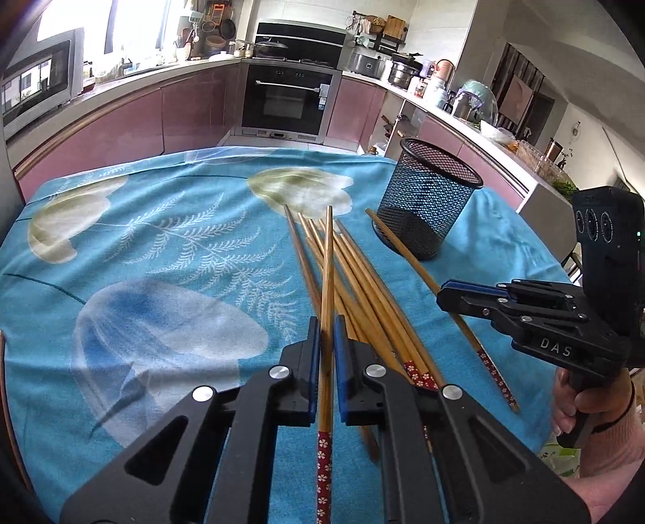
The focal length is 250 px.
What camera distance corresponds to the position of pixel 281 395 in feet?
0.238

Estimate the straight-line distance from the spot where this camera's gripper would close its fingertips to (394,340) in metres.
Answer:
0.065

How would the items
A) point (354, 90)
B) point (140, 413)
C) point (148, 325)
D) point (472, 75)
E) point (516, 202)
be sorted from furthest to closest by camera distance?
point (354, 90) → point (472, 75) → point (516, 202) → point (148, 325) → point (140, 413)

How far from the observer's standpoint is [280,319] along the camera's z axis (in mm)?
165

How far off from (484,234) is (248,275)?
334 millimetres

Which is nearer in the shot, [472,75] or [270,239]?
[270,239]

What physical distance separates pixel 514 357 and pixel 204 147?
1.803m

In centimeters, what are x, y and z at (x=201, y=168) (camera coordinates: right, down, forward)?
(-14.8, -11.1, 25.8)

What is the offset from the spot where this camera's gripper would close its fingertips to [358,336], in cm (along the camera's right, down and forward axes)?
(2.3, 1.8, 3.6)

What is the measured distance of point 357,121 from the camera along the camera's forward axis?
211.6 centimetres

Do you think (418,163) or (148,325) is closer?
(148,325)

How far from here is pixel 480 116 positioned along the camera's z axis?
1181 millimetres

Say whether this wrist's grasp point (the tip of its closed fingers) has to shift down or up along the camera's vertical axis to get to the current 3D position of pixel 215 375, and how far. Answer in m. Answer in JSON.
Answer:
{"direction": "down", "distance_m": 0.033}

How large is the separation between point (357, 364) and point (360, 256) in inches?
5.61

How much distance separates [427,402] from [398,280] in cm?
15.4

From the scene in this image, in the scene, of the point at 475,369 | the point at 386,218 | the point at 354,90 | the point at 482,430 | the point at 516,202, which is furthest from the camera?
the point at 354,90

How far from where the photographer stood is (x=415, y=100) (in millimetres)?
1184

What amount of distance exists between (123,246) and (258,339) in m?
0.149

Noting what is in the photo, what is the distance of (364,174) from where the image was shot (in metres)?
0.337

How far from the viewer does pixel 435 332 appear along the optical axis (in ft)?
0.605

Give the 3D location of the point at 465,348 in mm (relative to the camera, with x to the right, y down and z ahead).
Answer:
(119, 75, 178)

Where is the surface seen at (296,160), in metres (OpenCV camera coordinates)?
(-0.039, -0.136, 0.318)

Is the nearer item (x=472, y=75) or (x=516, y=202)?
(x=516, y=202)

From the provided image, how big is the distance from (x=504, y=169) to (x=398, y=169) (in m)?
0.707

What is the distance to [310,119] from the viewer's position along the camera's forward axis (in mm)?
2065

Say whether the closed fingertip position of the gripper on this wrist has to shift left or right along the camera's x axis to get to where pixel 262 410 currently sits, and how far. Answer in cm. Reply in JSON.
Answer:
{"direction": "left", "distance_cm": 1.8}

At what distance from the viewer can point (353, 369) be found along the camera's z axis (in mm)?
83
